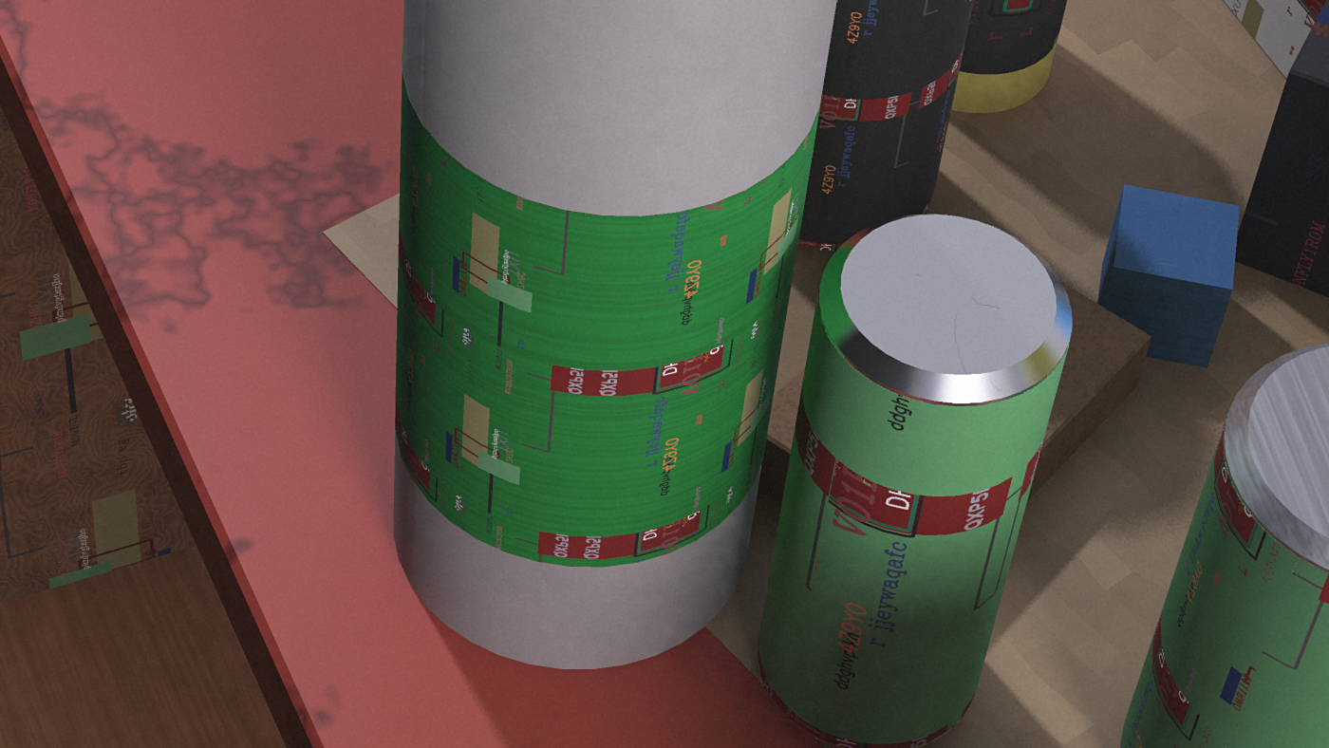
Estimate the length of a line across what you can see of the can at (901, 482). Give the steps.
Actual span ≈ 5.2 cm
Edges: (789, 462), (1025, 505)
Span in pixels = √((1025 − 789)² + (505 − 462)²) = 240 px
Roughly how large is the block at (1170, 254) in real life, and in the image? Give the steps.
Actual span ≈ 4.3 cm
Edges: (1152, 357), (1182, 195)
Span in pixels = √((1182 − 1152)² + (357 − 195)²) = 165 px
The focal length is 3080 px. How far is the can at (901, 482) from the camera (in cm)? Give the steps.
Distance = focal length × actual span ÷ span in pixels = 3080 × 5.2 ÷ 240 = 66.7 cm
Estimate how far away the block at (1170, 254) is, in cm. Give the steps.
Distance = focal length × actual span ÷ span in pixels = 3080 × 4.3 ÷ 165 = 80.3 cm
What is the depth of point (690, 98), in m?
0.59
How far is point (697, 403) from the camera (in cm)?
66.8
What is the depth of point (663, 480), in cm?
68.3
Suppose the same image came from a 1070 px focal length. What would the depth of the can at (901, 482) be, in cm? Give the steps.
Distance = focal length × actual span ÷ span in pixels = 1070 × 5.2 ÷ 240 = 23.2 cm
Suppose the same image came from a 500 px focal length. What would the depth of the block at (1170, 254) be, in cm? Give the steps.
Distance = focal length × actual span ÷ span in pixels = 500 × 4.3 ÷ 165 = 13.0 cm
